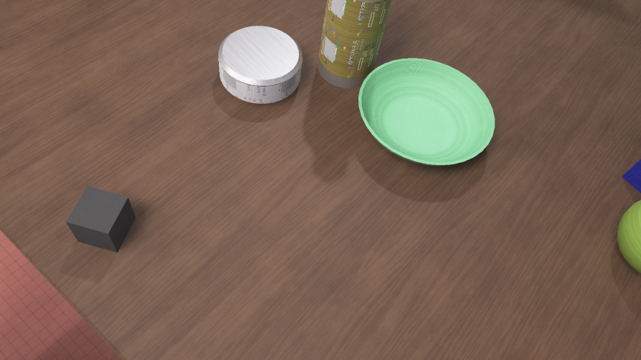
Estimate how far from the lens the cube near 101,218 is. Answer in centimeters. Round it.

41 centimeters

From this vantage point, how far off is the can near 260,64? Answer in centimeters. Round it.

52 centimeters

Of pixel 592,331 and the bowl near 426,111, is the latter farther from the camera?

Yes

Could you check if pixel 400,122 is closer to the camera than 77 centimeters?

Yes

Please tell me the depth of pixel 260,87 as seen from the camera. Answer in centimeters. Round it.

51 centimeters

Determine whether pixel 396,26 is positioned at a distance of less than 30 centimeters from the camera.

No

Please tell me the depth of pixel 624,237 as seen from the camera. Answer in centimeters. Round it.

46 centimeters

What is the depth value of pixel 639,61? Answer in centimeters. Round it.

64 centimeters

